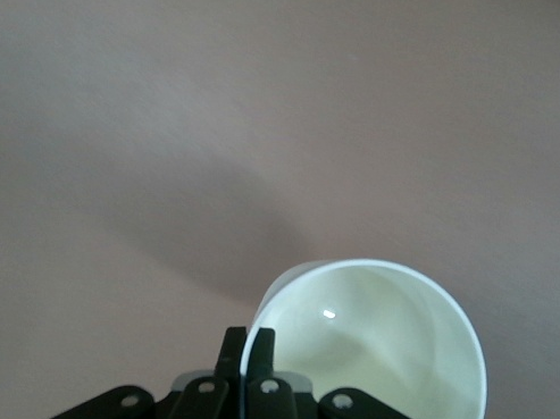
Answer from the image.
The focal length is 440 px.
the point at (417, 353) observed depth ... 0.170 m
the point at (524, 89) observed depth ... 0.260 m
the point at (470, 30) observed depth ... 0.261 m
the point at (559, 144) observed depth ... 0.260 m
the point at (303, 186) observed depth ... 0.272 m
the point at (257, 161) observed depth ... 0.274 m
